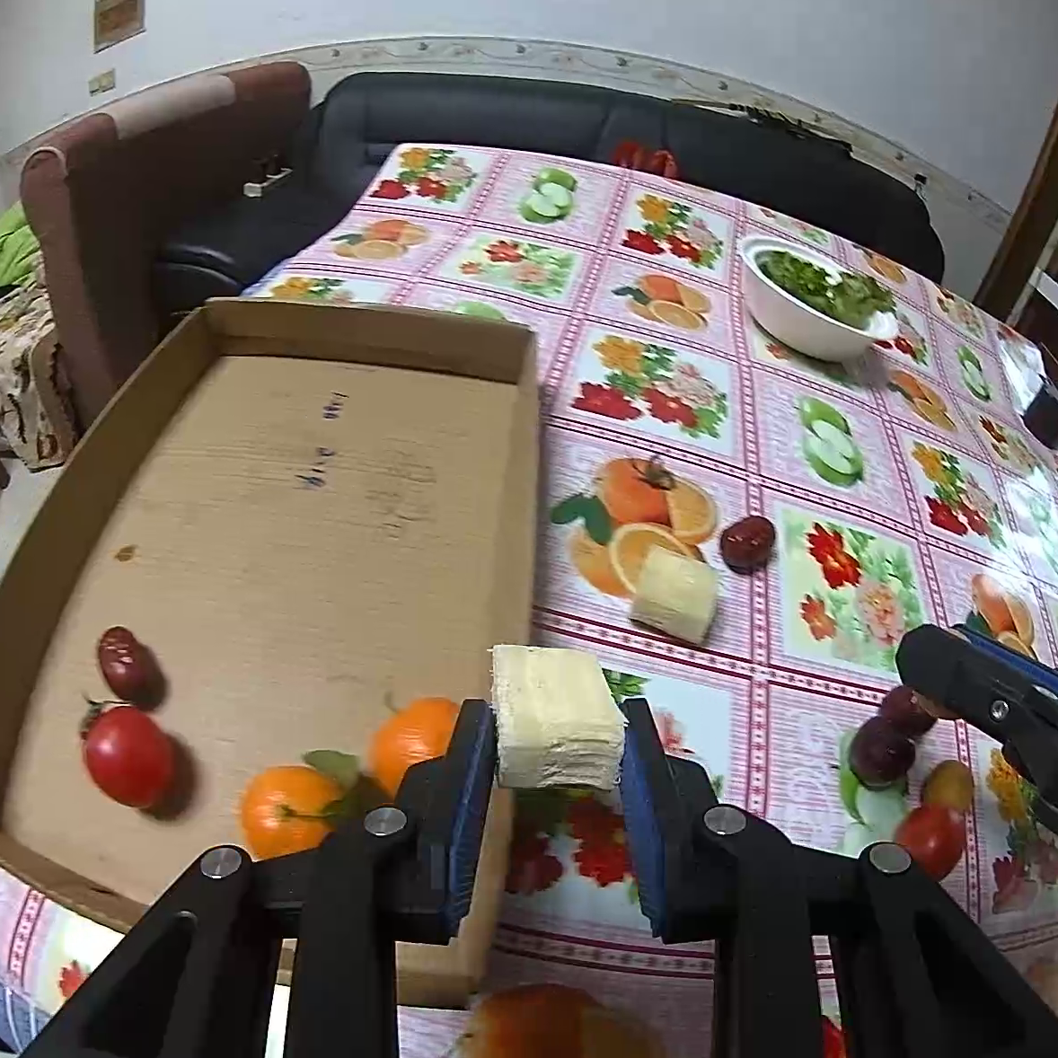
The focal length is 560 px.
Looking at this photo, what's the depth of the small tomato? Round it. about 16 centimeters
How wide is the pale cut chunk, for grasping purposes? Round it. about 3 centimeters
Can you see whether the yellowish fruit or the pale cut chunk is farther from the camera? the yellowish fruit
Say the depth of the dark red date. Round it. about 15 centimeters
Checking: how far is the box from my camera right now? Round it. about 21 centimeters
